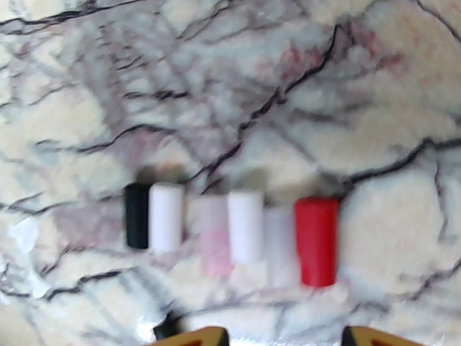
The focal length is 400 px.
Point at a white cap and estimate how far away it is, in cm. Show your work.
Position in the image: (244, 203)
Edges: (228, 226), (262, 226)
Apparent size = 262 - 228 = 34 px
True size ~ 1.5 cm
Depth = focal length * true size / apparent size = 400 * 1.5 / 34 = 17.6 cm
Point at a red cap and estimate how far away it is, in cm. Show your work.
Position in the image: (317, 216)
Edges: (295, 241), (336, 243)
Apparent size = sqrt((336 - 295)**2 + (243 - 241)**2) = 41 px
True size ~ 1.7 cm
Depth = focal length * true size / apparent size = 400 * 1.7 / 41 = 16.6 cm
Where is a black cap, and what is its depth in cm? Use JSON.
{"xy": [136, 193], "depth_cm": 17.4}
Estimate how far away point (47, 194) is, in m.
0.20
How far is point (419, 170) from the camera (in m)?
0.16
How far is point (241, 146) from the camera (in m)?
0.18
